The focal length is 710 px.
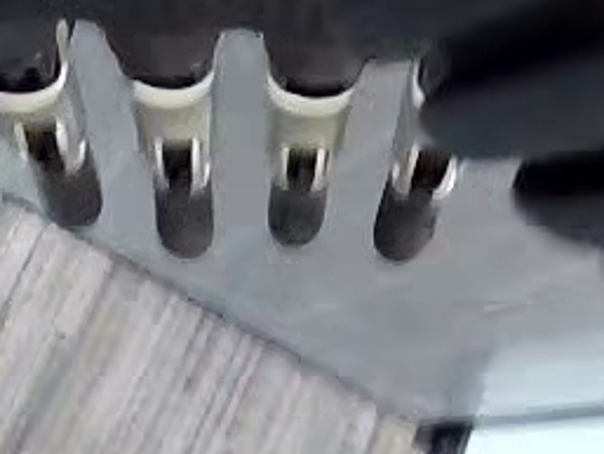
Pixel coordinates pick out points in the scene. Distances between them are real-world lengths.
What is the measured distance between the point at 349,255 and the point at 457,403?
0.25 meters

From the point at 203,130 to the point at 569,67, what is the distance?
99 mm

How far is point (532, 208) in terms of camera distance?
0.275 ft

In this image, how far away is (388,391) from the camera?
716 mm

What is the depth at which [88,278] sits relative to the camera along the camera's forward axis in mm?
619

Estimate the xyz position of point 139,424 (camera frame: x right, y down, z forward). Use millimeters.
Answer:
(-142, 171, 603)

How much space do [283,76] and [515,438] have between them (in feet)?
2.07

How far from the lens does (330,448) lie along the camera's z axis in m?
0.69

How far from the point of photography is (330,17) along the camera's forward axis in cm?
6.9

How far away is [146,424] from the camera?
606 millimetres

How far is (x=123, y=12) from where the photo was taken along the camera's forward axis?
7.9 cm

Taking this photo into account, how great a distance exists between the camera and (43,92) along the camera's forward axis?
0.428 feet

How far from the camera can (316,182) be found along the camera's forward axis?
0.15m

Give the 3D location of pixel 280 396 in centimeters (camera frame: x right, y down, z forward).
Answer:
(-2.1, 16.4, 67.6)

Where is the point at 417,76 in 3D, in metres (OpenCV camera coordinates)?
(0.012, -0.015, 0.076)

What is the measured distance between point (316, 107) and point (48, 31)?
0.04m
